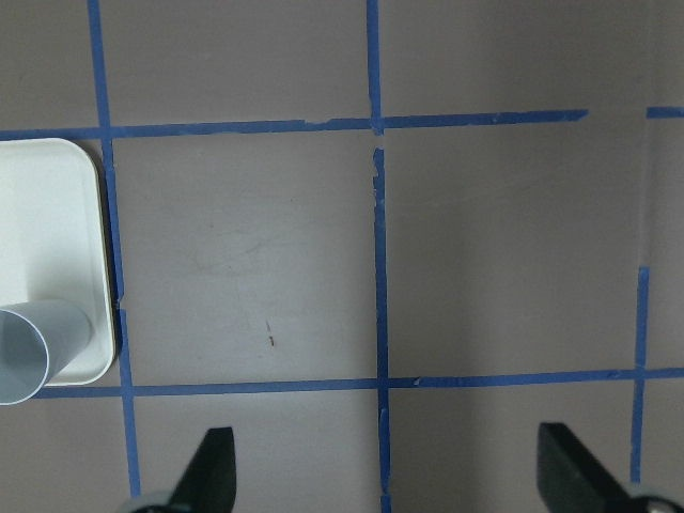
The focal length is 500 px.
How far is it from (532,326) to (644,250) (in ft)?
0.400

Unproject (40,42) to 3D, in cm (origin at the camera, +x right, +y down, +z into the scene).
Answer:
(-26.4, -18.8, 42.7)

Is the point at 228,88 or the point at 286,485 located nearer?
the point at 228,88

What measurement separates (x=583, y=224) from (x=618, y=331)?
4.20 inches

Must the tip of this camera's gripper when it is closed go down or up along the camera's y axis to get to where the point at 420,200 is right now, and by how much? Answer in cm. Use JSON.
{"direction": "up", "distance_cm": 11.0}

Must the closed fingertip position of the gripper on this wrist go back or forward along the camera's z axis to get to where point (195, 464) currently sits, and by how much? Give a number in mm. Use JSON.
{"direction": "back", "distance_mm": 37}

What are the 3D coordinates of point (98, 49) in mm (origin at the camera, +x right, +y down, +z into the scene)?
(-213, -181, 428)

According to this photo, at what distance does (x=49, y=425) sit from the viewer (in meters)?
0.472

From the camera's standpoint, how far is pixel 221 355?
18.24 inches

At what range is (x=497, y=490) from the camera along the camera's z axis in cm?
48.0

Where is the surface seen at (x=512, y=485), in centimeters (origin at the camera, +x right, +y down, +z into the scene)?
(16.2, 22.0, 48.0)

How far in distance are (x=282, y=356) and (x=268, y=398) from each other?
1.69 inches

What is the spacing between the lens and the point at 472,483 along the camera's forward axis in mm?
480

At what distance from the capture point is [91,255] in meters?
0.447

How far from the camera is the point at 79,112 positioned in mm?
435

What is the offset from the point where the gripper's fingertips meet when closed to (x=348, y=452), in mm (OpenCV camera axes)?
(-9, 129, 315)

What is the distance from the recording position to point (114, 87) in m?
0.432

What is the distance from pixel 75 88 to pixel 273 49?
0.176m

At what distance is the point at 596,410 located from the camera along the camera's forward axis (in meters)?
0.470

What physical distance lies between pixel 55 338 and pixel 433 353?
320 millimetres

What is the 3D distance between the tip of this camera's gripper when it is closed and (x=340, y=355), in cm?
30.5

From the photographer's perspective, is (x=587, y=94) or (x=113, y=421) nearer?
(x=587, y=94)

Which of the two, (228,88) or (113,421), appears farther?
(113,421)

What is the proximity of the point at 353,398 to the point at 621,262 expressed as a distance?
27.7 centimetres

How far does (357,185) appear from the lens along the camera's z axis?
0.443 meters
